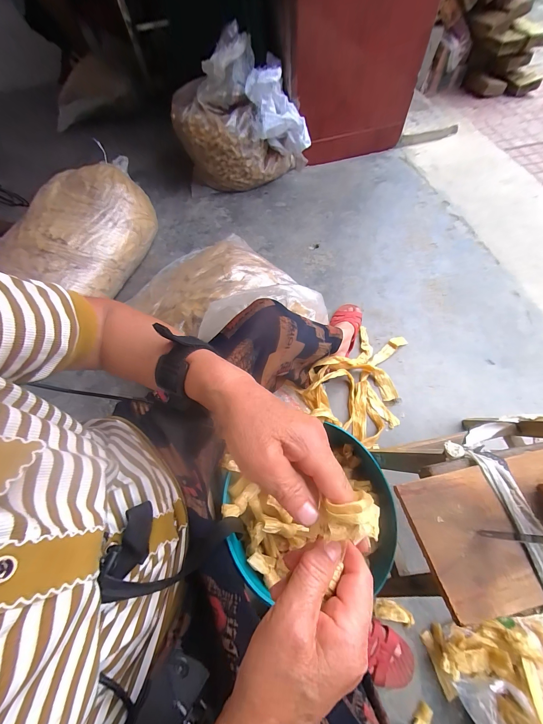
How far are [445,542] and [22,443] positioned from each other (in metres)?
0.32

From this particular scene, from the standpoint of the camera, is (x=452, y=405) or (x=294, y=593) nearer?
(x=294, y=593)

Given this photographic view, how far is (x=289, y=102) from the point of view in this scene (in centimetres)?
104.9

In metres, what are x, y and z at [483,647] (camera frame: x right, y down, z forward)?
(0.379, 0.510, 0.484)

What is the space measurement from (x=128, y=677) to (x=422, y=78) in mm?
2591

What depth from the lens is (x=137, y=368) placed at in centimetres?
27.1

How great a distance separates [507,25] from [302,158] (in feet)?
5.10

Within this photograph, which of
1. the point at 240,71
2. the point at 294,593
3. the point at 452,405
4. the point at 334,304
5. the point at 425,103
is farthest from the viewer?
the point at 425,103

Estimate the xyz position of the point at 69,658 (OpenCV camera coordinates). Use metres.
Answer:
(-0.128, 0.188, 0.172)

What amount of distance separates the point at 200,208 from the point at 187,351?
1.20 m

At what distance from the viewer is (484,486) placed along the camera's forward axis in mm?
246

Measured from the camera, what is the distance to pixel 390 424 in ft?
2.30

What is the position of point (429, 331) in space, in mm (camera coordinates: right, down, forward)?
(491, -96, 843)

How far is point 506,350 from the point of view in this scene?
0.79 m

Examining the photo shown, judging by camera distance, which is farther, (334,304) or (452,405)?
(334,304)

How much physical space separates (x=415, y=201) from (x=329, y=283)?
579 millimetres

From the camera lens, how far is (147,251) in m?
1.07

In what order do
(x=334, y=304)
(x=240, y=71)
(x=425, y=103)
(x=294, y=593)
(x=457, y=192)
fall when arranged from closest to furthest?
(x=294, y=593) → (x=334, y=304) → (x=240, y=71) → (x=457, y=192) → (x=425, y=103)

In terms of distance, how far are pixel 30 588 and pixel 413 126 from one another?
197.4cm

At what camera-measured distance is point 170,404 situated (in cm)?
40.4

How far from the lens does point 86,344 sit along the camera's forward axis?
269 millimetres

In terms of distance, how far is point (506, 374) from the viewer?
752 millimetres
